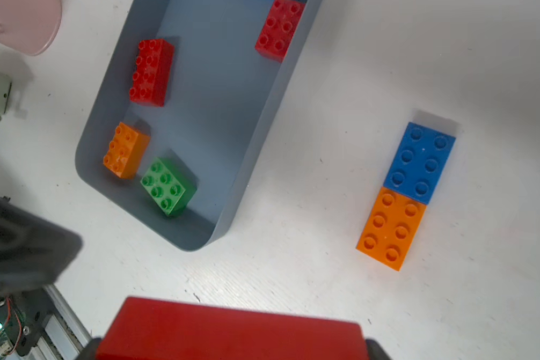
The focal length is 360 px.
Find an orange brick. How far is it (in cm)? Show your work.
Location: (396, 214)
Edge pixels: (377, 259), (404, 196)
Size in pixels = sqrt((404 - 377)**2 + (259 - 196)**2) = 69 px
Physical size ~ 4.7 cm
Depth = focal length * physical size / size in pixels = 360 * 4.7 / 69 = 24.5 cm
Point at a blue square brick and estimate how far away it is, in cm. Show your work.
Location: (425, 147)
Edge pixels: (405, 195), (432, 130)
Size in pixels = sqrt((432 - 405)**2 + (195 - 130)**2) = 70 px
Physical size ~ 4.8 cm
Depth = focal length * physical size / size in pixels = 360 * 4.8 / 70 = 24.7 cm
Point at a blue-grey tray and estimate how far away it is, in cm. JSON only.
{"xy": [192, 8], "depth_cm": 38.9}
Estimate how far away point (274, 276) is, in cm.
31.0
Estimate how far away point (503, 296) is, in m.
0.240
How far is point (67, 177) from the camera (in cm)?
44.1
